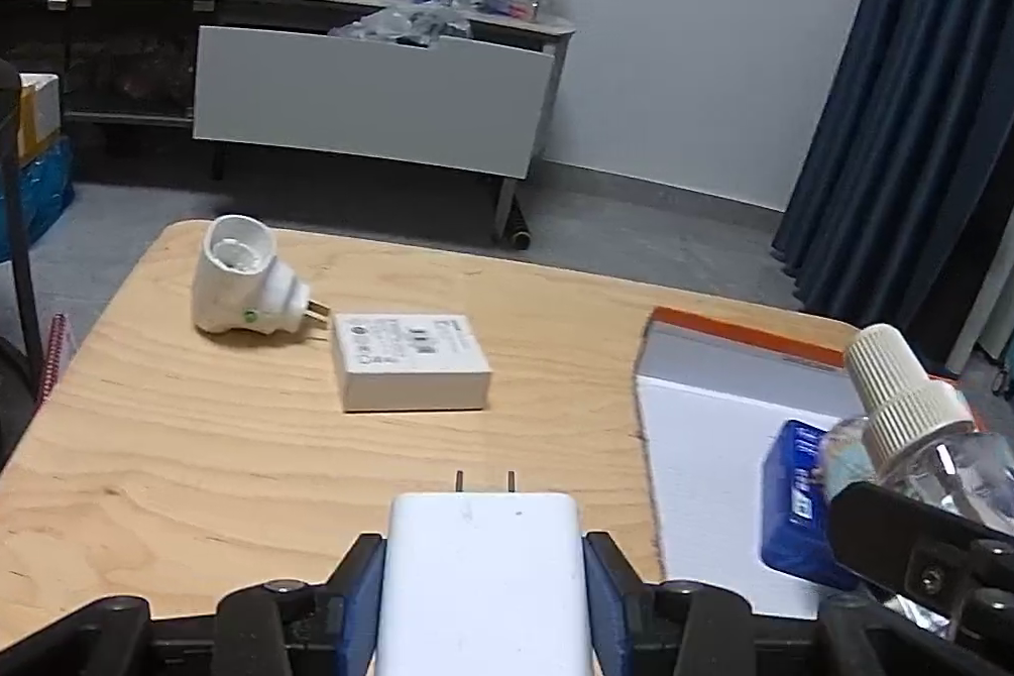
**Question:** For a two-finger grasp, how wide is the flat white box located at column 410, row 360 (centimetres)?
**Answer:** 8 centimetres.

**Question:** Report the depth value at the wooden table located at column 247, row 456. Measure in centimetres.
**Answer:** 32 centimetres.

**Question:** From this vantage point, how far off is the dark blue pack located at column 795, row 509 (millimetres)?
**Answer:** 308 millimetres.

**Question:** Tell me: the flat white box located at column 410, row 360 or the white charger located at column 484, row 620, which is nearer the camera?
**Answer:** The white charger.

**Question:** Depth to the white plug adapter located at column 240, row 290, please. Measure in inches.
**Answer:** 14 inches.

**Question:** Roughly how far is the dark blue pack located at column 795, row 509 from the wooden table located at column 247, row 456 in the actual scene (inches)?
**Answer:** 10 inches.

